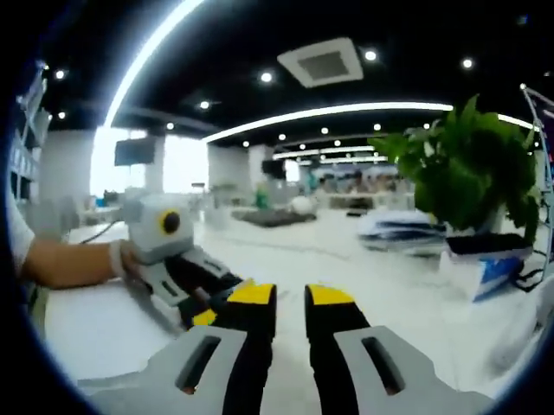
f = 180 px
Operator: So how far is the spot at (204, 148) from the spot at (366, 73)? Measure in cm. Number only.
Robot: 464.9
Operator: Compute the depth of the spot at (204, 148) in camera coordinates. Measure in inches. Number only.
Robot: 194.9
